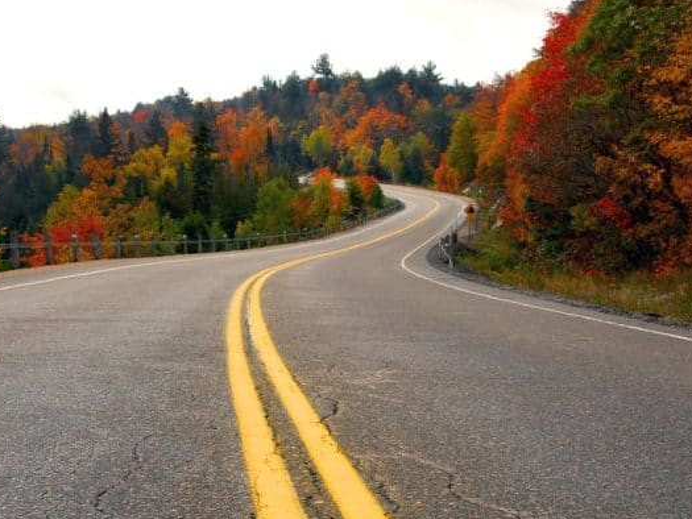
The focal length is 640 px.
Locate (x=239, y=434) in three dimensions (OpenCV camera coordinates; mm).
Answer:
(-519, 848, 3054)

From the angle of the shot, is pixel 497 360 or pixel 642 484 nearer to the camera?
pixel 642 484

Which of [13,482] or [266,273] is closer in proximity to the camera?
[13,482]

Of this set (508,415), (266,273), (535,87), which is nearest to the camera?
(508,415)

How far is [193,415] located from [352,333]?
11.2ft

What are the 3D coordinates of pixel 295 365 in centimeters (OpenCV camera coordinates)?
(-39, 81, 485)

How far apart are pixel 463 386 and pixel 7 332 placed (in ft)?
15.3

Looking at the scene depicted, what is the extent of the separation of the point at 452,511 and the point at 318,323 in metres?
5.25

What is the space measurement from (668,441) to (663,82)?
17.1 meters

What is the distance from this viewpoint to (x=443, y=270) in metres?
22.3

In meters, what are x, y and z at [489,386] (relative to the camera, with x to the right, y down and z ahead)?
(0.96, 0.85, 4.34)

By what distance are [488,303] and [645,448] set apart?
767 cm

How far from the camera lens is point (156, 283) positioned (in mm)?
12639

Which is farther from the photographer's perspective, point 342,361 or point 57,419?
point 342,361

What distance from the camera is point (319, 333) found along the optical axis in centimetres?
661

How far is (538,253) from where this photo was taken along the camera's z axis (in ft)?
83.8

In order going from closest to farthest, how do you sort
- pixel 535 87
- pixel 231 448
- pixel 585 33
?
1. pixel 231 448
2. pixel 585 33
3. pixel 535 87

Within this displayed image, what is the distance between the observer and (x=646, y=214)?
1972 cm

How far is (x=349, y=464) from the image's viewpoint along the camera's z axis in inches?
105

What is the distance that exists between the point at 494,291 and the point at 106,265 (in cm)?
1322

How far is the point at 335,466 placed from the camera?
262 centimetres

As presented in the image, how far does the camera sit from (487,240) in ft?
118

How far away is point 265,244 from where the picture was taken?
56587 mm
